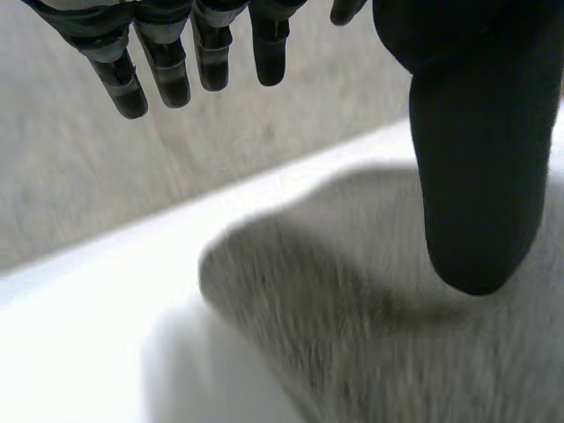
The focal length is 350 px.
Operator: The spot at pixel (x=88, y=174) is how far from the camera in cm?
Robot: 55.2 centimeters
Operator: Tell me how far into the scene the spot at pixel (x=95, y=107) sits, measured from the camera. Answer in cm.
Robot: 54.0 centimeters
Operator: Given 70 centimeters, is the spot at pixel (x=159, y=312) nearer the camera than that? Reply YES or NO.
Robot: YES
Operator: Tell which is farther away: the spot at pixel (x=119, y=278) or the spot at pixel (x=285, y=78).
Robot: the spot at pixel (x=285, y=78)
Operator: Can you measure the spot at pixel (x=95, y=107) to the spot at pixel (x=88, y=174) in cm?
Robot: 10.8 centimeters
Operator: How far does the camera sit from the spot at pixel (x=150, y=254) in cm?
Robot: 43.3 centimeters
